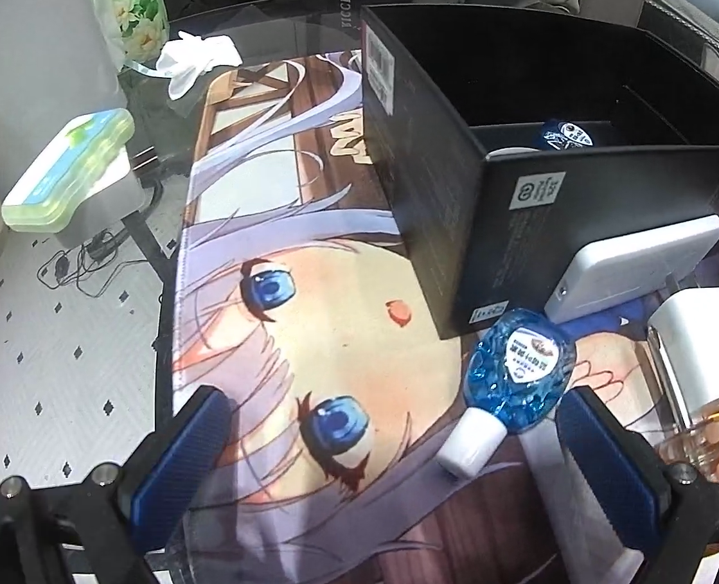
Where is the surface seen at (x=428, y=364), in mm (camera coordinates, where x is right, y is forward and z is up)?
(22, 126, -24)

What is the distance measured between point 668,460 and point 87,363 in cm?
80.8

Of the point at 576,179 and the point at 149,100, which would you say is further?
the point at 149,100

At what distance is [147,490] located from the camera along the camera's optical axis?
66 mm

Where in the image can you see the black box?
(559, 206)

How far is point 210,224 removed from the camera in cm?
16.6

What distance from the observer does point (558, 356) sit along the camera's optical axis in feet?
0.347

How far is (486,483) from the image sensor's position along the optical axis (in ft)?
0.336

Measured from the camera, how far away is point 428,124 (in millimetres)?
94

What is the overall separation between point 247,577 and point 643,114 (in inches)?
11.41

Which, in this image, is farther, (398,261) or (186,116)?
(186,116)

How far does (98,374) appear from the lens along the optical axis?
59.7 centimetres

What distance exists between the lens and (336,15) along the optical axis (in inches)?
13.54

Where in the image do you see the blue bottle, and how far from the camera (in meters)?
[518, 368], 0.104 meters

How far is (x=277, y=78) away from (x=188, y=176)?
0.111 m

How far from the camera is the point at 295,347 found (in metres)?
0.131

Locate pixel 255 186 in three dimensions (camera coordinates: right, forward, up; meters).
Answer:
(-0.050, 0.178, 0.049)

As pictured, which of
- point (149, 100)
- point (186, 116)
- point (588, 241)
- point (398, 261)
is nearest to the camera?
point (588, 241)

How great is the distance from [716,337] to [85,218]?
274 millimetres

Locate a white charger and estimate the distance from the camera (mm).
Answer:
(709, 342), 93 mm
